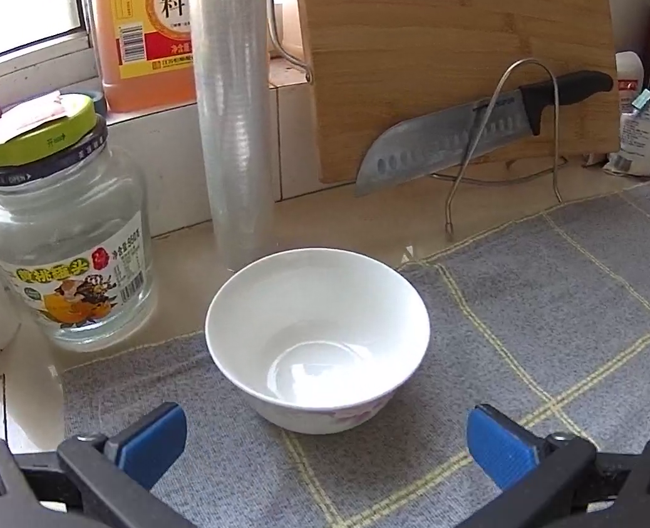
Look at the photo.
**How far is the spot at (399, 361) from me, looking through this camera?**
23.7 cm

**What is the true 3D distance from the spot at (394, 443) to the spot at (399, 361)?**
4.4 cm

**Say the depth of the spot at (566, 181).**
47.5 cm

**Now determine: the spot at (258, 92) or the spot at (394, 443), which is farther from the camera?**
The spot at (258, 92)

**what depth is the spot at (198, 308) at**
31.5 cm

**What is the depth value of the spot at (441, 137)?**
35.4 cm

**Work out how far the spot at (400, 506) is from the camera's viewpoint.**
20.3 cm

